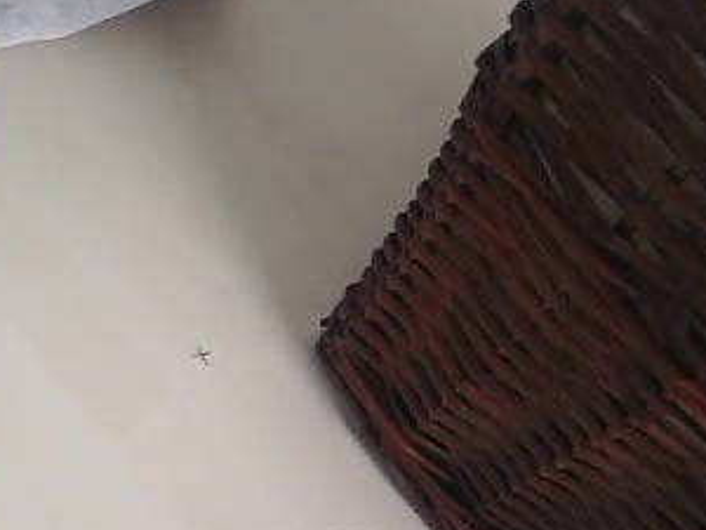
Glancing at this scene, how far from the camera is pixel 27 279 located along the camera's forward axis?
1.622ft

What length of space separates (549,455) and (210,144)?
0.237 m

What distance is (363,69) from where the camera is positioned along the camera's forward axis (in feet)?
1.978

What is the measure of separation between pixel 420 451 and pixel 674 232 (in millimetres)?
193

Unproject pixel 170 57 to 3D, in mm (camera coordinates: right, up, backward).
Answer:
(-89, 101, -568)

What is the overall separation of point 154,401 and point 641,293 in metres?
0.234

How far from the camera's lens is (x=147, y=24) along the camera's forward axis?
0.572 meters

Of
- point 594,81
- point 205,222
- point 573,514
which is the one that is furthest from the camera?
point 205,222

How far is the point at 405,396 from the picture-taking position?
463 mm

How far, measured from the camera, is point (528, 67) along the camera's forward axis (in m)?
0.333

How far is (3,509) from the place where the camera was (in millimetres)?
450

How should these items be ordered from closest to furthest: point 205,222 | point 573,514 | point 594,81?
point 594,81 < point 573,514 < point 205,222

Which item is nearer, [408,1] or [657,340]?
[657,340]

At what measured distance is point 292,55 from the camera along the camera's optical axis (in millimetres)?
592

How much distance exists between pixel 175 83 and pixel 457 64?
6.12 inches

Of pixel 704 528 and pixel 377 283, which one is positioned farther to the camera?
pixel 377 283

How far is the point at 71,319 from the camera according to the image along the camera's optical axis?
1.616 ft

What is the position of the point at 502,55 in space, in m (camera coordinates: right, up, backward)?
(0.044, 0.062, -0.350)

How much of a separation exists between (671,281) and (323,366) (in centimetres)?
22.8

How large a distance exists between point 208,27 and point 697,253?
1.117ft

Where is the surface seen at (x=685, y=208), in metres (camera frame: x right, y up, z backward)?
(0.085, 0.014, -0.304)

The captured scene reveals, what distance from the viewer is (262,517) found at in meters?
0.482

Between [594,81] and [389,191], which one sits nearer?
[594,81]
